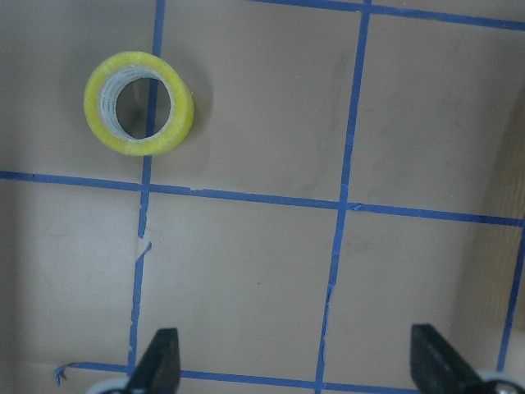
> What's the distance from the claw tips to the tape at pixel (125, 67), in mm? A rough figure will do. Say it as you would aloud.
three hundred sixty-one millimetres
